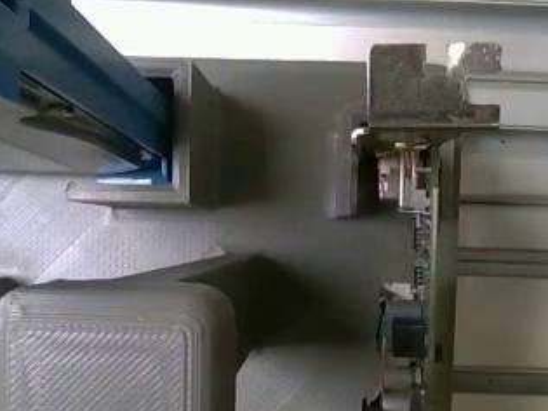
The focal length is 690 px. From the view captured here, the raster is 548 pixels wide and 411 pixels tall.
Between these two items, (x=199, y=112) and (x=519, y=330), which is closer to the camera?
(x=199, y=112)

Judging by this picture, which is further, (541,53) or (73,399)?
(541,53)

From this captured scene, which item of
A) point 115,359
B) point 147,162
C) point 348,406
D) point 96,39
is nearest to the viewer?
point 115,359

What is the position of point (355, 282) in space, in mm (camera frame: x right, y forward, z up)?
(26, 219, -25)

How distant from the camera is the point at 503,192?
0.223 m

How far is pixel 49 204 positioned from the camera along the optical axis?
0.743ft

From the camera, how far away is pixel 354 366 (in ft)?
0.712

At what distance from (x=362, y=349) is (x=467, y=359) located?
0.036m

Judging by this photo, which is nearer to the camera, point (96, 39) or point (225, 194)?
point (96, 39)

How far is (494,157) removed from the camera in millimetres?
224

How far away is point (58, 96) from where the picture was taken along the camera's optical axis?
12.0 cm

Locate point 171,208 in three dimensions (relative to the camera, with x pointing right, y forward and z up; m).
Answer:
(-0.032, 0.221, -0.001)

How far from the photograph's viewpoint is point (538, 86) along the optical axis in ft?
0.733

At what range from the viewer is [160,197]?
0.609ft

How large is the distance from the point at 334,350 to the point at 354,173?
2.62 inches

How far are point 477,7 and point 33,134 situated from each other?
5.84 inches

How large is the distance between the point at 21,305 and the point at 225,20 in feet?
0.553

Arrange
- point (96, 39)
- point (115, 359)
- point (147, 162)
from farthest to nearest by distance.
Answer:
1. point (147, 162)
2. point (96, 39)
3. point (115, 359)

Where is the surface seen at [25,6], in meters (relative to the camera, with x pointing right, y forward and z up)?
(-0.035, 0.102, 0.028)

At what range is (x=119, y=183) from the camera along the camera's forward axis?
0.190 m

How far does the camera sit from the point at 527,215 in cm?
22.2

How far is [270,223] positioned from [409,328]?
0.283ft

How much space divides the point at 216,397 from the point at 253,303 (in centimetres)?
13.6
